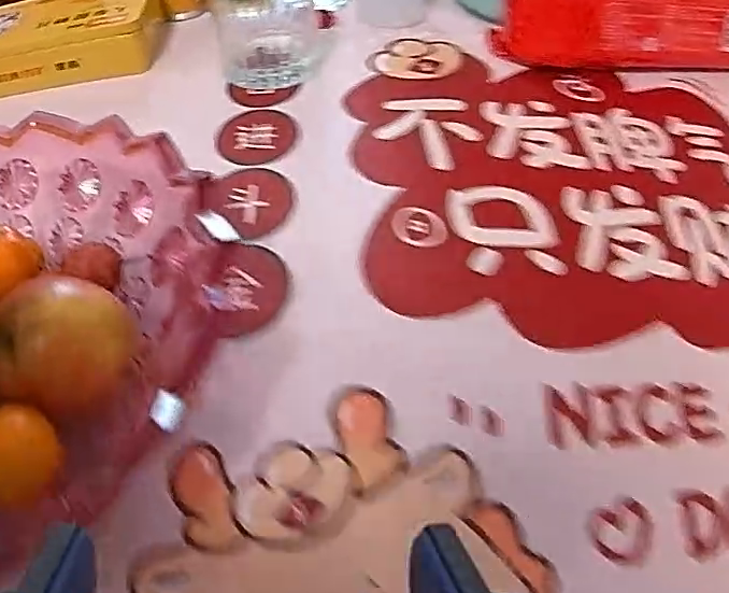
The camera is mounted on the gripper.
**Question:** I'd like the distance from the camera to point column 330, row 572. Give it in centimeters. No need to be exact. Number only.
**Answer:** 24

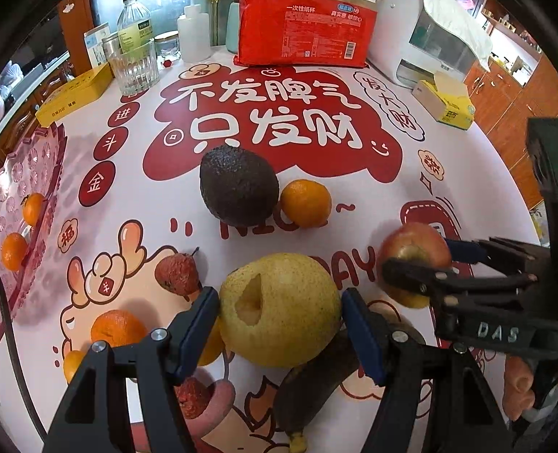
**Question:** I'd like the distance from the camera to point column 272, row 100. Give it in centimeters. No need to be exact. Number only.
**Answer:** 27

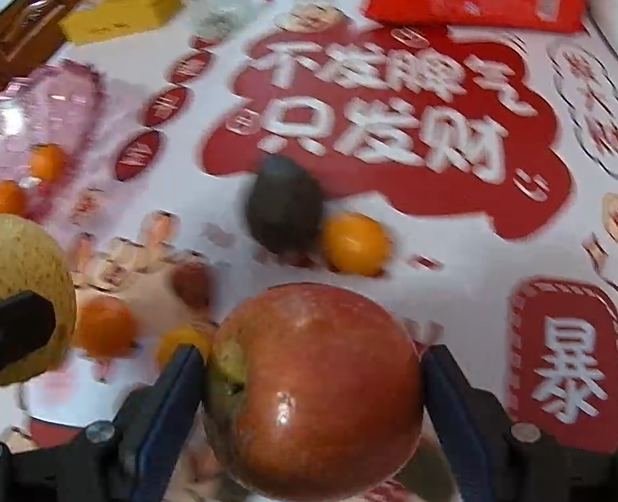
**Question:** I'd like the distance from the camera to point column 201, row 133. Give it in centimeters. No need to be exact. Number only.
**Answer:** 36

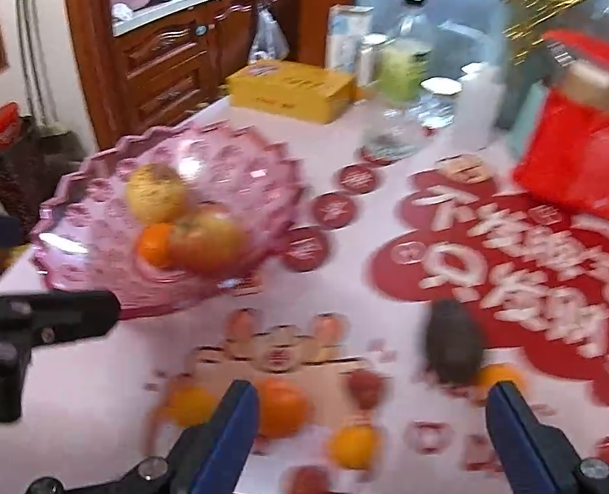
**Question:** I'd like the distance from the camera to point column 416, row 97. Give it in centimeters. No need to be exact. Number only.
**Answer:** 58

